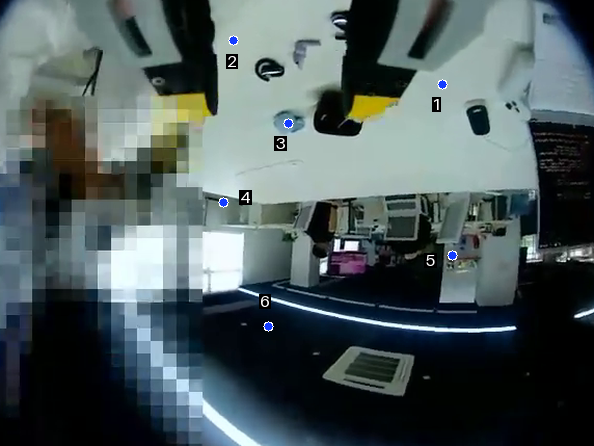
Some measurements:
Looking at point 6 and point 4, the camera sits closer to point 6.
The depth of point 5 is 301.4 centimetres.
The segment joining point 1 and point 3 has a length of 30.3 centimetres.
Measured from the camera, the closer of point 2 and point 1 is point 2.
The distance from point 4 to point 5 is 500.5 centimetres.
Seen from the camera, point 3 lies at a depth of 40.0 centimetres.
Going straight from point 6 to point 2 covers 411.3 centimetres.
